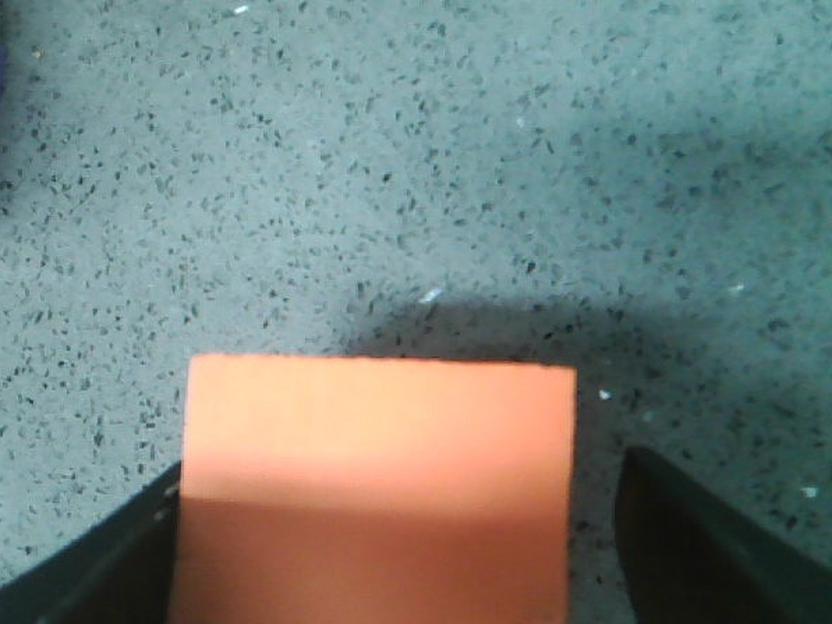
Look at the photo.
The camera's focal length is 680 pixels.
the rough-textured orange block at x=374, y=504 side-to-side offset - Left 8 mm.
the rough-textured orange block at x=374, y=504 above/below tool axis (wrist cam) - Up 11 mm.
